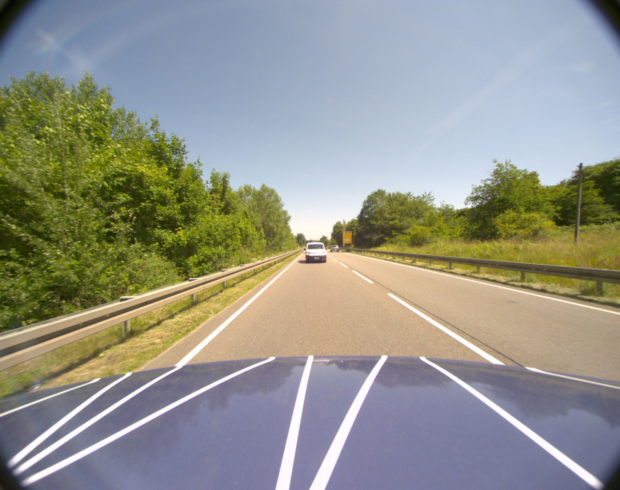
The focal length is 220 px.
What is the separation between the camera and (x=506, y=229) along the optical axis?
18824 millimetres

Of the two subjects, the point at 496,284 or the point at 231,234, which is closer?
the point at 496,284

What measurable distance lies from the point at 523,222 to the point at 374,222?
71.5 feet

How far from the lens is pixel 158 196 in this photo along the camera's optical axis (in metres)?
7.96

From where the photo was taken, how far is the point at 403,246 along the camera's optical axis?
24.0 metres

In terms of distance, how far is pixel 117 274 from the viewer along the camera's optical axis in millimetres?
5709

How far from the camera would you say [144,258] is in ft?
25.8

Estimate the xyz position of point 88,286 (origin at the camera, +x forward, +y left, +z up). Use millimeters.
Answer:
(5190, 5313, -936)

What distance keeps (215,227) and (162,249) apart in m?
3.85

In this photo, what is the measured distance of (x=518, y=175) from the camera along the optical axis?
2078 cm

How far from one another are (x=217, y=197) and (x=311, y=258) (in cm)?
936

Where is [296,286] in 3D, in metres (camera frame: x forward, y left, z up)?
(8.83, 0.59, -1.58)

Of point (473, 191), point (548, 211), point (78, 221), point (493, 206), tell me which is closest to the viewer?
point (78, 221)

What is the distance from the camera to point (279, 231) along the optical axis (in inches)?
1602

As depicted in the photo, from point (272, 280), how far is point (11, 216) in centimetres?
878

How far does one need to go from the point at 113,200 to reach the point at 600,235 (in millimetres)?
31609

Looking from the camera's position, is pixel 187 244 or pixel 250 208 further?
pixel 250 208

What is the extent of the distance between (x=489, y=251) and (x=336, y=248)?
3261 cm

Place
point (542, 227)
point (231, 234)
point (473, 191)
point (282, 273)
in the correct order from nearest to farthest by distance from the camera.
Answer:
point (282, 273), point (231, 234), point (542, 227), point (473, 191)

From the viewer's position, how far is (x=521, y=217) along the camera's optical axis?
19.2 m

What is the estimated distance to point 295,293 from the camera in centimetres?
755

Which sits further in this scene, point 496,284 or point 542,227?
point 542,227

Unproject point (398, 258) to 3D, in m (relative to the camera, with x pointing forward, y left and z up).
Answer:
(21.30, -8.50, -1.10)
